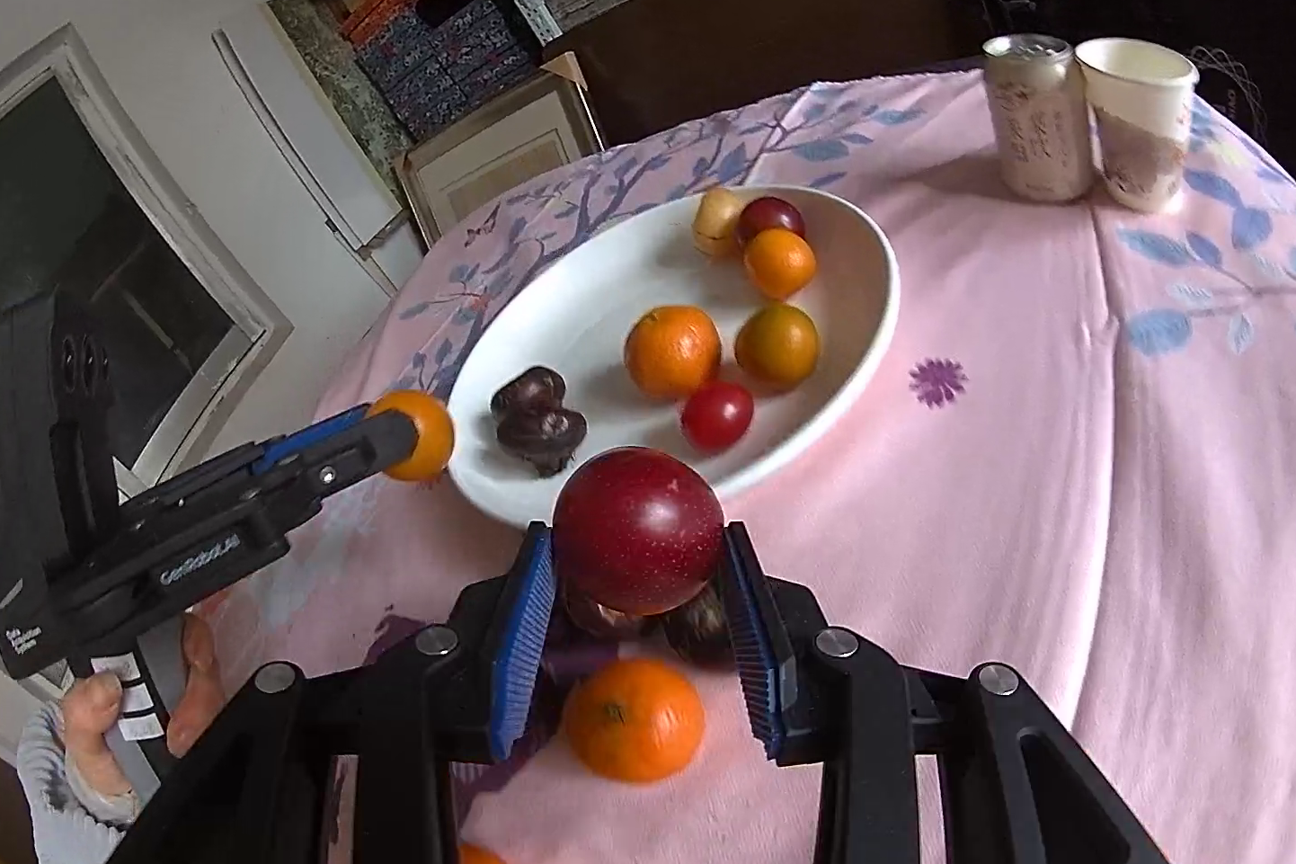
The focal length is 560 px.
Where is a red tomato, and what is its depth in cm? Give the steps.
Pixel: (717, 412)
Edge pixels: (690, 441), (744, 387)
Size in the image = √((744 - 690)² + (441 - 387)²) = 76 px
True size ≈ 3.1 cm
Depth = focal length × true size / size in the image = 560 × 3.1 / 76 = 22.8 cm
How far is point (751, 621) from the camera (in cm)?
8.5
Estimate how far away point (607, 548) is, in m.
0.116
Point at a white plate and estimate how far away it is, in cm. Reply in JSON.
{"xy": [572, 318], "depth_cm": 36.8}
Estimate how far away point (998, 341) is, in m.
0.206
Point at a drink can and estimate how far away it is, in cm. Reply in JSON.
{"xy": [1032, 75], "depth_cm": 19.5}
